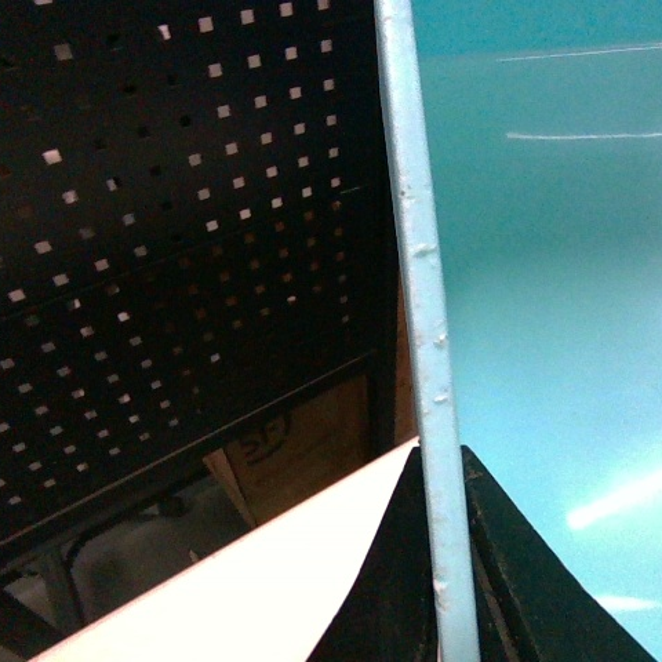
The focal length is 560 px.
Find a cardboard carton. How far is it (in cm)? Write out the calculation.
Position in the image: (302, 447)
Endpoints: (229, 493), (369, 412)
Apparent size = √((369 − 229)² + (493 − 412)²) = 162 px
Physical size ≈ 29.3 cm
Depth = focal length × physical size / apparent size = 560 × 29.3 / 162 = 101.3 cm
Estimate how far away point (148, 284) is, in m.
0.56
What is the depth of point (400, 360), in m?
1.05
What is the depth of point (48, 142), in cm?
43.1
